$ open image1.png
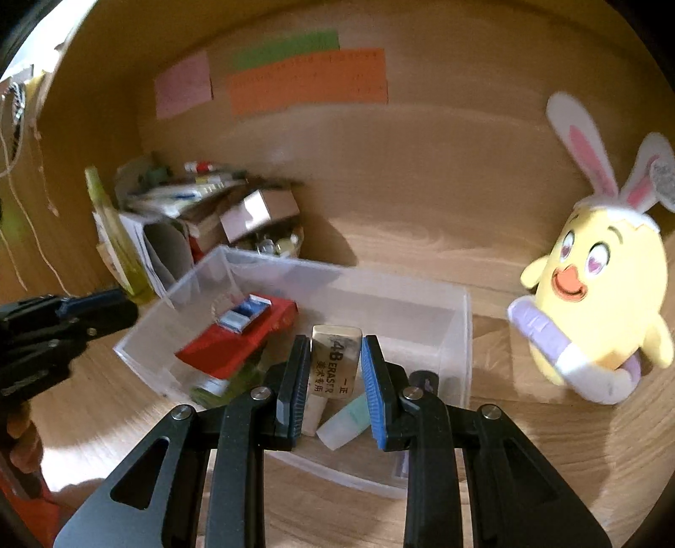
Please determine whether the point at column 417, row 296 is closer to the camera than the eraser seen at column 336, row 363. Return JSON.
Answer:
{"estimate": false}
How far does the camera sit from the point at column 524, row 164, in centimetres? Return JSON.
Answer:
{"estimate_cm": 19.5}
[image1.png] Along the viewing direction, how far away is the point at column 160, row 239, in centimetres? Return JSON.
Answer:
{"estimate_cm": 25.6}
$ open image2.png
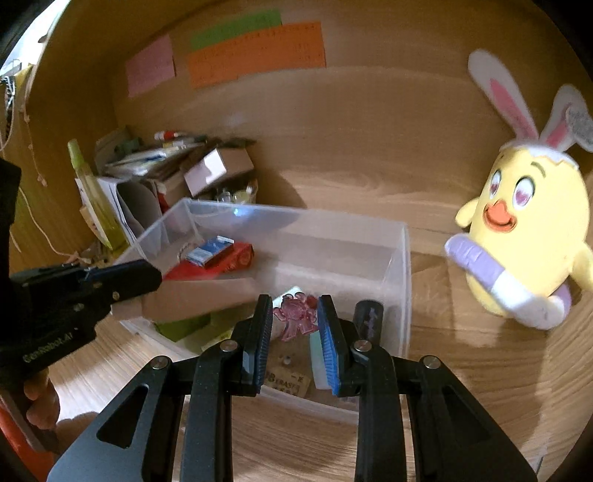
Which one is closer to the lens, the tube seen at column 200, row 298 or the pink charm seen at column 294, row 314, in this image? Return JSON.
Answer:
{"estimate": "pink charm"}
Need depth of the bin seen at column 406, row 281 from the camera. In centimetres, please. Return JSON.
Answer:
{"estimate_cm": 13.8}
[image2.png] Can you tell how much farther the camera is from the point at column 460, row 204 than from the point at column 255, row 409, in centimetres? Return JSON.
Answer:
{"estimate_cm": 9.7}
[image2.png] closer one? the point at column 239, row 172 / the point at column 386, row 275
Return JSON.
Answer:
{"estimate": "point at column 386, row 275"}
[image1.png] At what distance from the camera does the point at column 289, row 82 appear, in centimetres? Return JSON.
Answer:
{"estimate_cm": 23.4}
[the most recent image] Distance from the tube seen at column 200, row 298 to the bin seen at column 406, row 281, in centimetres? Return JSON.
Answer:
{"estimate_cm": 14.6}
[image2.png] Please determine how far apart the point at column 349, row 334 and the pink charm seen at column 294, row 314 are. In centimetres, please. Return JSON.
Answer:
{"estimate_cm": 4.7}
